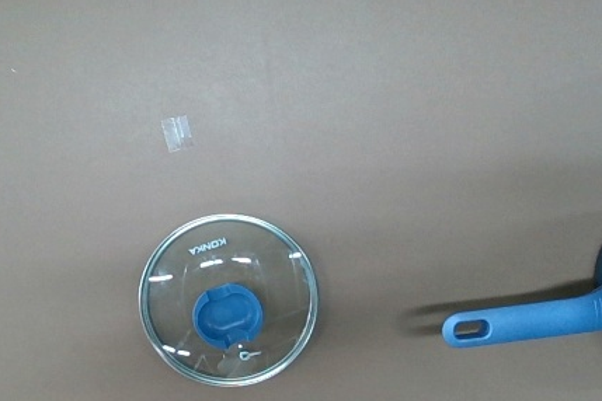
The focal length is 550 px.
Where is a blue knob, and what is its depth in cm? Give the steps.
Location: (228, 313)
Edges: (196, 326), (260, 304)
Apparent size = sqrt((260 - 196)^2 + (326 - 304)^2) = 68 px
Actual size ≈ 5.9 cm
Distance = focal length * actual size / apparent size = 550 * 5.9 / 68 = 47.7 cm
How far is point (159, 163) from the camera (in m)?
0.508
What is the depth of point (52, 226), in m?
0.520
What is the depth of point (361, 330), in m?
0.529
